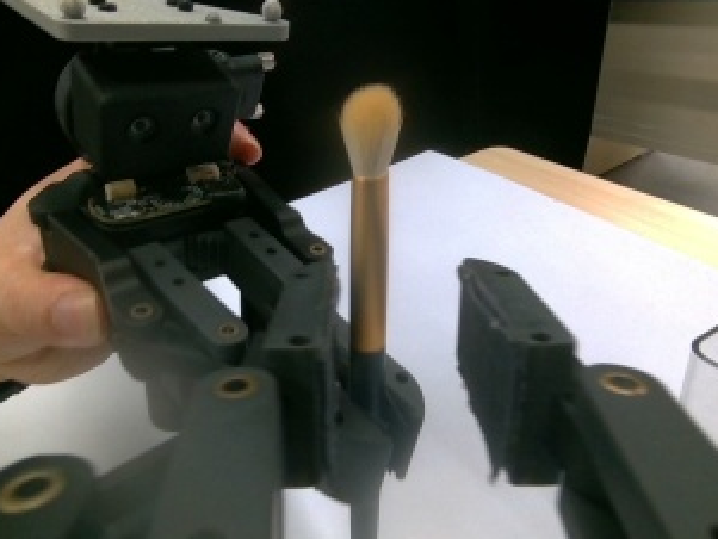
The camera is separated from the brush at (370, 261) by 8.5 cm.
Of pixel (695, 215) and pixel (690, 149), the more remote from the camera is pixel (690, 149).
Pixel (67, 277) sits 14.5 cm from the camera.
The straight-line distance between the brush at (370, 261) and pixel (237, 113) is 11.1 cm.
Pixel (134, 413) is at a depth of 31.6 cm.
